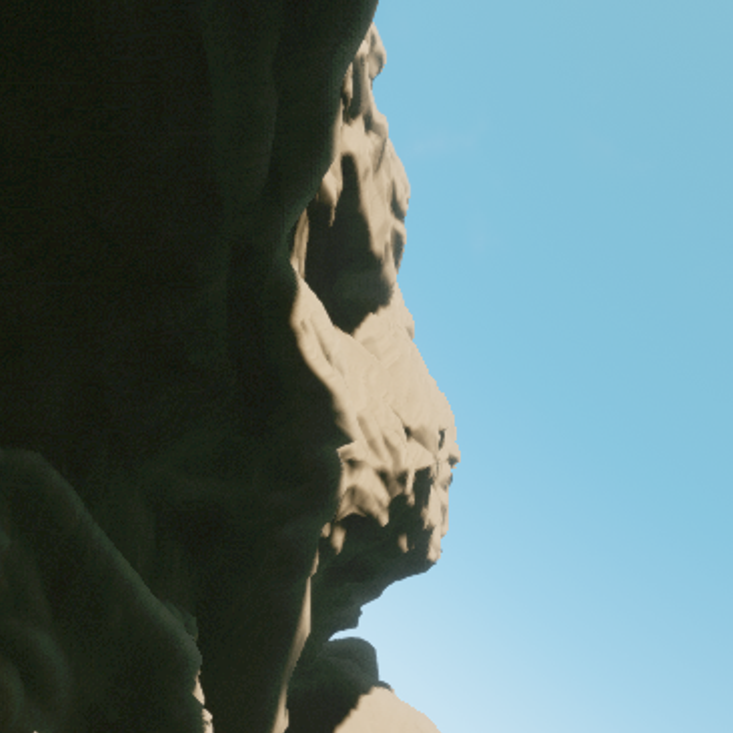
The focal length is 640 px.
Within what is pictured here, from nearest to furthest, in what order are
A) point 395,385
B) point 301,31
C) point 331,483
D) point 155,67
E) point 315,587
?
point 155,67
point 301,31
point 331,483
point 315,587
point 395,385

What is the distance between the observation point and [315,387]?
29157 mm

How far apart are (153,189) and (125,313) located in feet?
12.7

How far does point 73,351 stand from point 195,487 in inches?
434

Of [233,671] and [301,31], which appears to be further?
[233,671]

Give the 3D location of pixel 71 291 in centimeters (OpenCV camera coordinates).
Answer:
(-814, -210, 1879)

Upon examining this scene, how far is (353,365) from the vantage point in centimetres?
4576

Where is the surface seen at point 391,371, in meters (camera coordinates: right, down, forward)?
(2.21, 0.41, 51.07)

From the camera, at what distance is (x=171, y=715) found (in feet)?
63.6

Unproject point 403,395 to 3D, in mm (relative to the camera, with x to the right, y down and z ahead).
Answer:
(3097, 2274, 49991)

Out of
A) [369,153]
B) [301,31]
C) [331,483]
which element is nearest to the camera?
[301,31]

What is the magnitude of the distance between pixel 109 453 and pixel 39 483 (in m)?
5.28

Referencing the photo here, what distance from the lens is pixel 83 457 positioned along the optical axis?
65.9 ft

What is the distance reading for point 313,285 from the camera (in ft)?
157

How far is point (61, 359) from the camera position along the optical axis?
748 inches

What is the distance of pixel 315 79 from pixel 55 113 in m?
9.78

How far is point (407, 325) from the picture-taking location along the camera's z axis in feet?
202

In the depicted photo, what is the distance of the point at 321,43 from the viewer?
21014mm

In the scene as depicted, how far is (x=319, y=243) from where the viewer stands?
45631mm

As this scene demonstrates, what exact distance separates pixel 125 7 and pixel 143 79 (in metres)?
1.71

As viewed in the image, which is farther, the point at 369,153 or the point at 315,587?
the point at 369,153

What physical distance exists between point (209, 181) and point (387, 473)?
26961 mm

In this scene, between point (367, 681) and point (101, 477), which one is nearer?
point (101, 477)
